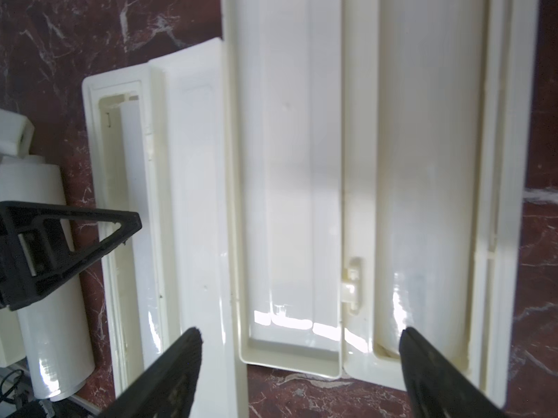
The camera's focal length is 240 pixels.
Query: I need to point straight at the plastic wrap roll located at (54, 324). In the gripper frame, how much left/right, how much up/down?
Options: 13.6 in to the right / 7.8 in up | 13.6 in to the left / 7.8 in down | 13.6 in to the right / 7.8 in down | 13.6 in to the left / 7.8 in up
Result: 13.6 in to the left / 7.8 in down
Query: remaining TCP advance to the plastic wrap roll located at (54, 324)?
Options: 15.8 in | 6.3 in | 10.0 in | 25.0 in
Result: 6.3 in
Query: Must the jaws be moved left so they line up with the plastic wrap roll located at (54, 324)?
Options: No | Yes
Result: Yes
